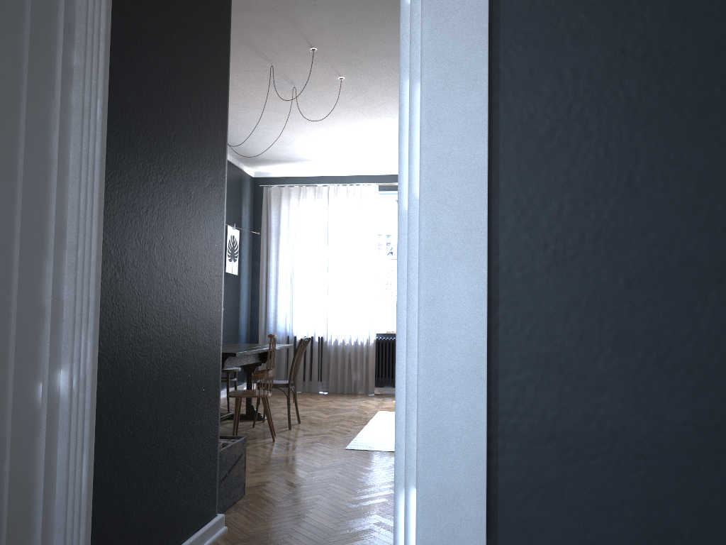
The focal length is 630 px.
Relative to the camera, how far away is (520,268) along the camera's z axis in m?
0.70

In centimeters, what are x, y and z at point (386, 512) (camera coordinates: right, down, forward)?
(12, 118, 324)

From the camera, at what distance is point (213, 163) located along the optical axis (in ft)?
9.27

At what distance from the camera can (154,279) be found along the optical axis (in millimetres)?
2295

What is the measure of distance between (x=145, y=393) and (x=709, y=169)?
2.00 m

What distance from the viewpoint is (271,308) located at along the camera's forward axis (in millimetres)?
8543

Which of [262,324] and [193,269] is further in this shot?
[262,324]

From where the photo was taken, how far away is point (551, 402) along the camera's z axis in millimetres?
689

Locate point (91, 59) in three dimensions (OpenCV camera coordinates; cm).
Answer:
(-79, -65, 183)

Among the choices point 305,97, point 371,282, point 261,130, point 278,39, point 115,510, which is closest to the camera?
point 115,510

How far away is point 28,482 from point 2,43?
3.71ft

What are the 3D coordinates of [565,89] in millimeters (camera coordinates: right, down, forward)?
(227, -217, 706)

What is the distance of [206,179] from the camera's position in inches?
109

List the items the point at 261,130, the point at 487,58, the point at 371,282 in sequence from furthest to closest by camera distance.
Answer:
the point at 371,282 → the point at 261,130 → the point at 487,58

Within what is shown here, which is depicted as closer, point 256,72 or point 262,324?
point 256,72

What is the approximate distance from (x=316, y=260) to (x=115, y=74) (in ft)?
21.0

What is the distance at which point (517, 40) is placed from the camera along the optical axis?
2.35 feet

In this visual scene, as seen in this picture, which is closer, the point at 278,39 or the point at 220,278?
the point at 220,278

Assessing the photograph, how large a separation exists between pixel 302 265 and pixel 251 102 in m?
2.95

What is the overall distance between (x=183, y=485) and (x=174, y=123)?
144 cm

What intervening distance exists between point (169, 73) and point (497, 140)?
2.02 m

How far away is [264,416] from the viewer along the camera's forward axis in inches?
233

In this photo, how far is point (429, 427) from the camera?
0.68m
